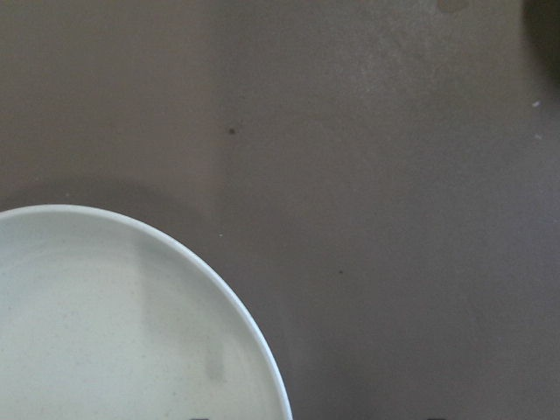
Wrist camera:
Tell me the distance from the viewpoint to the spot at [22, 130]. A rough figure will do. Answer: 20 cm
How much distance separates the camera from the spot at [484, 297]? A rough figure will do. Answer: 17 cm
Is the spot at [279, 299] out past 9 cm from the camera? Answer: yep
